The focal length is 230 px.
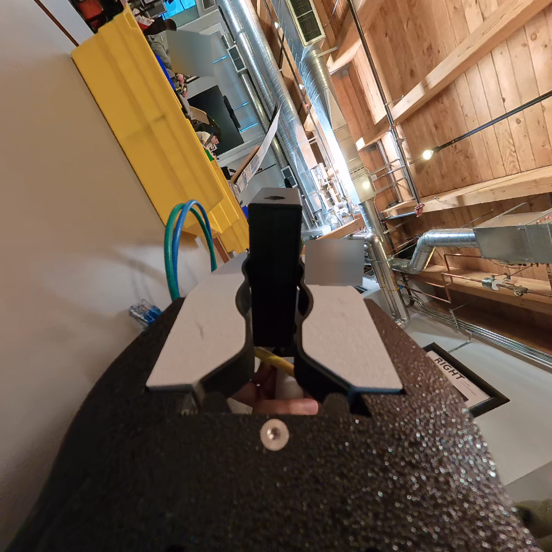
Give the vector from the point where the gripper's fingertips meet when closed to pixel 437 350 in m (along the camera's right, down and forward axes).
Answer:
(0.541, 0.259, 0.631)

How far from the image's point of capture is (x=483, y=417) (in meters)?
2.28

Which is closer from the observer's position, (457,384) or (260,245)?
(260,245)

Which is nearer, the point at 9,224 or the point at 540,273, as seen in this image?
the point at 9,224

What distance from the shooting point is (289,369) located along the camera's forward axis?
0.15m

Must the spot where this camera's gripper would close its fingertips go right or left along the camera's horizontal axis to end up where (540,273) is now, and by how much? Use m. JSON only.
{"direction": "right", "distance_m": 2.903}

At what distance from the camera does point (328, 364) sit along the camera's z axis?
6.8 cm

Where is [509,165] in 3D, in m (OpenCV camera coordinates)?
(2.349, -1.113, 2.332)

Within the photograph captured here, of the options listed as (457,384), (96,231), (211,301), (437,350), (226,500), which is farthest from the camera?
(437,350)

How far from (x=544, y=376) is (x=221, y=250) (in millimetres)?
3528

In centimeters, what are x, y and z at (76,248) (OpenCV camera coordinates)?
(-13.6, -1.9, 15.9)

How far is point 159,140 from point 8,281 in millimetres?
300

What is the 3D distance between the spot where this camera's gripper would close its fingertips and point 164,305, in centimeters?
15.0

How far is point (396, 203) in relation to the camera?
4175 mm

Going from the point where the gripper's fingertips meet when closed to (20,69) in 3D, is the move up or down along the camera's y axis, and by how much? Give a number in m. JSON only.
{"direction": "up", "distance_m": 0.164}

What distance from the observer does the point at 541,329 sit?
2.79 meters

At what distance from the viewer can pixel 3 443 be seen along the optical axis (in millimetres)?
82

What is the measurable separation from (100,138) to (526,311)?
423.3cm

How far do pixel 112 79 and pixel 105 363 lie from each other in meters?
0.40

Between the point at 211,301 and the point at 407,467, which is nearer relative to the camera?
the point at 407,467

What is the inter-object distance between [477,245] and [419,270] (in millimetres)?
1171

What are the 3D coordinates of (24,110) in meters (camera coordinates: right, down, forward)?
(-0.192, -0.127, 0.177)

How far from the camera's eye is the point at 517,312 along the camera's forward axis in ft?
9.75

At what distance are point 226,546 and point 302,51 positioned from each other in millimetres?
4420

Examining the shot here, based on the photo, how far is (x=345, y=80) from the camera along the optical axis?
3.89m

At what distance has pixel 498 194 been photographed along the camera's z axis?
2.18 metres

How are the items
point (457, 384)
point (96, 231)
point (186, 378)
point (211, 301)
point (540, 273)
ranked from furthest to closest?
1. point (540, 273)
2. point (457, 384)
3. point (96, 231)
4. point (211, 301)
5. point (186, 378)
